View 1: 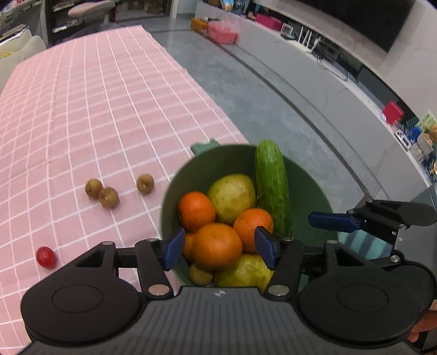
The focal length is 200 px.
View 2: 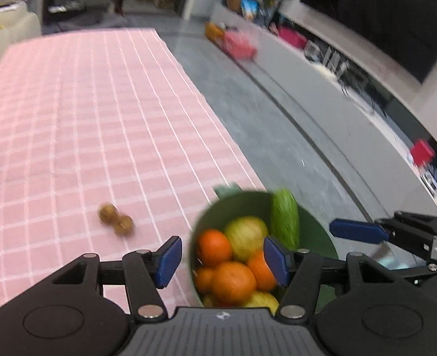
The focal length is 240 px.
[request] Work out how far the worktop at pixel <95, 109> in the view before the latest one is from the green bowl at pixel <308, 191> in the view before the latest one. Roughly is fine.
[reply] about 40 centimetres
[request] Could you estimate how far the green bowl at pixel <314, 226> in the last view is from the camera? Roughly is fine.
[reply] about 31 centimetres
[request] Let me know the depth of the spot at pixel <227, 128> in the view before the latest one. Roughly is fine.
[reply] about 37 centimetres
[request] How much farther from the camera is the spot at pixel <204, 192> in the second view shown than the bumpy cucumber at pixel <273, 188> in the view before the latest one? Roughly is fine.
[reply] 17 centimetres
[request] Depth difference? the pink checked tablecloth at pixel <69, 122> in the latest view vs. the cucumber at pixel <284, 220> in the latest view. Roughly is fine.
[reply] about 11 centimetres
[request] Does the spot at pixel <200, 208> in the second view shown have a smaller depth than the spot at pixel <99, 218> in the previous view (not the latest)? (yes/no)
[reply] no
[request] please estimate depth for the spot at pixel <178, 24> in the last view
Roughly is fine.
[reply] about 227 centimetres
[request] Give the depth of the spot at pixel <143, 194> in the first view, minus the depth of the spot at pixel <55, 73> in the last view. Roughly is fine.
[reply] -22 centimetres
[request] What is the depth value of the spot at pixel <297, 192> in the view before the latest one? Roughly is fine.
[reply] about 26 centimetres
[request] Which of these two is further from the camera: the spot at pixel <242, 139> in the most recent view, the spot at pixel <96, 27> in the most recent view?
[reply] the spot at pixel <96, 27> in the most recent view
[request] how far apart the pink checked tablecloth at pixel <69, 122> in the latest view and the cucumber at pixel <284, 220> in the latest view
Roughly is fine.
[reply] about 42 centimetres
